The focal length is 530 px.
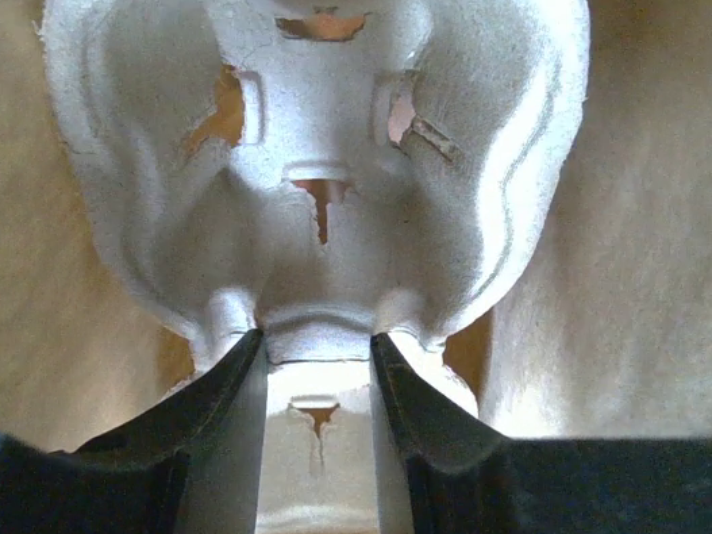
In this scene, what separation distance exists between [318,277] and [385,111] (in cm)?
4.7

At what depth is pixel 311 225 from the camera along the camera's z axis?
0.145 m

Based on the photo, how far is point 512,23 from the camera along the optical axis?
0.104 meters

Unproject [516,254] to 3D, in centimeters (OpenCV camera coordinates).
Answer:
(3.9, -0.3, 12.9)

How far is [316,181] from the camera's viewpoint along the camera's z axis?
0.145m

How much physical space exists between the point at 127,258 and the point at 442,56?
86 millimetres

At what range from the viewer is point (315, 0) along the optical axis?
0.348ft

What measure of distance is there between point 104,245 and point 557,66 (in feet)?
0.344

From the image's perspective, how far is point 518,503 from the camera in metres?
0.031

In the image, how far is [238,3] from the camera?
11.5cm

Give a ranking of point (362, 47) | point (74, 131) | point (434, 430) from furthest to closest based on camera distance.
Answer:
1. point (362, 47)
2. point (74, 131)
3. point (434, 430)

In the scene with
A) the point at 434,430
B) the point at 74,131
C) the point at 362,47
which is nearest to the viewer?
the point at 434,430

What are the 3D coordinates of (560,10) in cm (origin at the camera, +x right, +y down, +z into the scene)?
(3.8, -4.8, 10.0)

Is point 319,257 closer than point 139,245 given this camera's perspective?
No

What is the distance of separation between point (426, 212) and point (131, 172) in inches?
2.84

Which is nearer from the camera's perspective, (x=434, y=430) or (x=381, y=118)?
(x=434, y=430)

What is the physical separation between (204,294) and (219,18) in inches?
2.63

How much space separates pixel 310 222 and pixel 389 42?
5.0 cm

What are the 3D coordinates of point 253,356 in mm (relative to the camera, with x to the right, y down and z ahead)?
(-24, 21, 121)

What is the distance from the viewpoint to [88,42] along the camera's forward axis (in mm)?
100

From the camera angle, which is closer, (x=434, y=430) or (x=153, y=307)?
(x=434, y=430)

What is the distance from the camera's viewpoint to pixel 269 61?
0.423ft

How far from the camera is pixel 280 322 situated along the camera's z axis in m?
0.140
